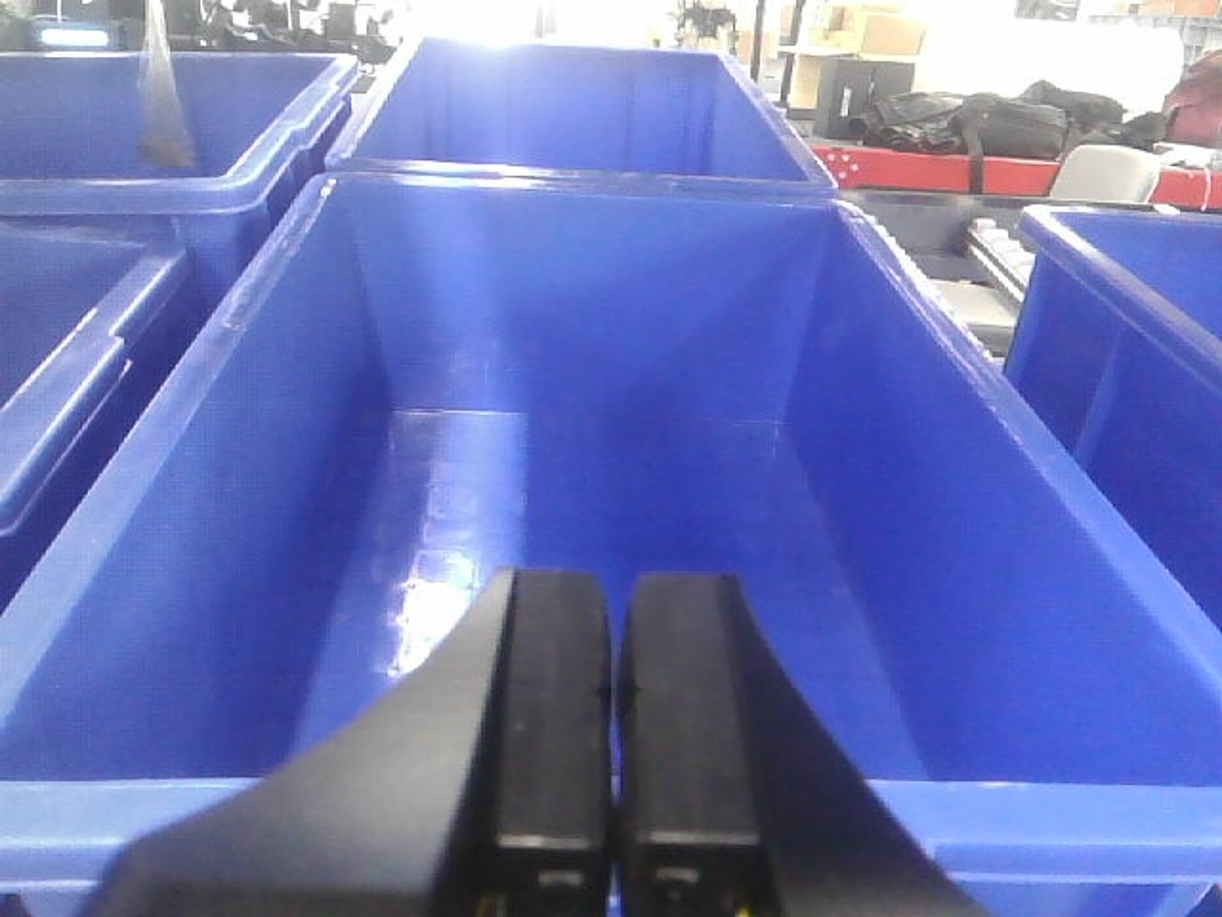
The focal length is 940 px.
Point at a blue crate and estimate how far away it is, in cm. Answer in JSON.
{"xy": [461, 377], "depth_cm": 65.8}
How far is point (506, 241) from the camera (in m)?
0.613
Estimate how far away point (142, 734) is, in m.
0.315
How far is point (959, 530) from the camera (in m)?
0.417
